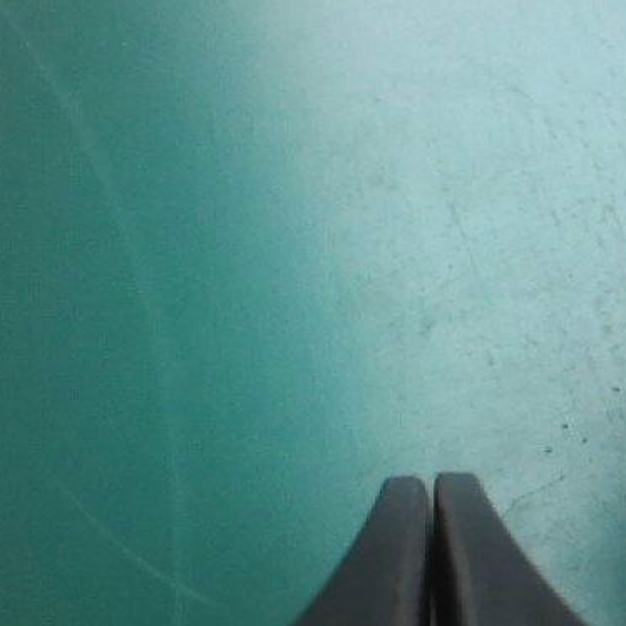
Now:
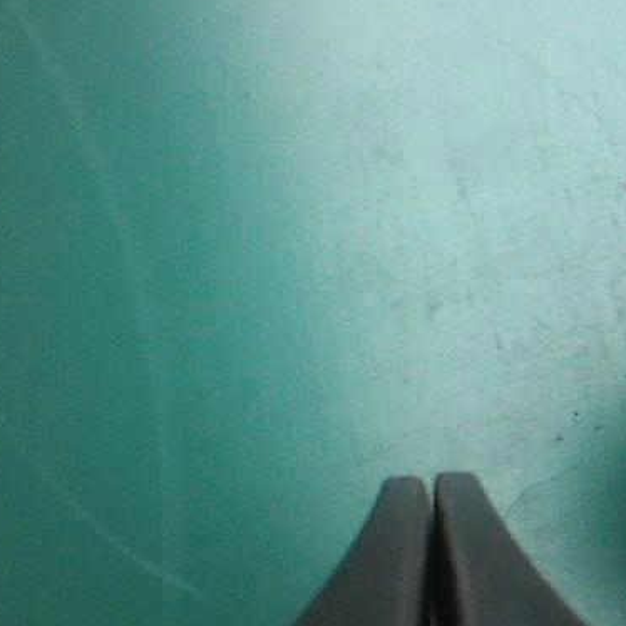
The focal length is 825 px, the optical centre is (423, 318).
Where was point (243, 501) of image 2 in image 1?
[247, 511]
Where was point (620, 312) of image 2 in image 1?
[606, 328]
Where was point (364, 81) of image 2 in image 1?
[360, 112]
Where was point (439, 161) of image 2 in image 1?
[432, 187]
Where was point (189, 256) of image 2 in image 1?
[196, 280]
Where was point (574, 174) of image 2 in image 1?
[562, 198]
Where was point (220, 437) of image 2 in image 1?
[225, 451]
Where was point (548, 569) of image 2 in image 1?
[538, 575]
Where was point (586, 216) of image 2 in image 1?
[573, 237]
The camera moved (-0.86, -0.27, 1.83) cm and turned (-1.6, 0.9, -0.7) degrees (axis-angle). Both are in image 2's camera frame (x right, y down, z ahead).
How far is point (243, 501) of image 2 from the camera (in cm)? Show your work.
Match in image 1: (247, 511)
Lens distortion: small
With the camera's turn undone = (247, 511) rotated by (1.6, -0.9, 0.7) degrees = (232, 485)
Disparity in y = 485 - 501 = -16 px
Pixels from centre = 485 - 318 = 167 px
Depth = (focal length * move down - pixels from centre * move ahead) / disparity = (825 * (-0.27) - 167 * 1.83) / (-16) = (-222.75 - 305.61) / (-16) = -528.36 / (-16) = 33.0 cm
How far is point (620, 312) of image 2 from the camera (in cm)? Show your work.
Match in image 1: (606, 328)
Lens distortion: small
With the camera's turn undone = (606, 328) rotated by (1.6, -0.9, 0.7) degrees = (592, 307)
Disparity in x = 592 - 620 = -28 px
Pixels from centre = 592 - 423 = 169 px
Depth = (focal length * move right - pixels from centre * move ahead) / disparity = (825 * (-0.86) - 169 * 1.83) / (-28) = (-709.5 - 309.27) / (-28) = -1018.77 / (-28) = 36.4 cm
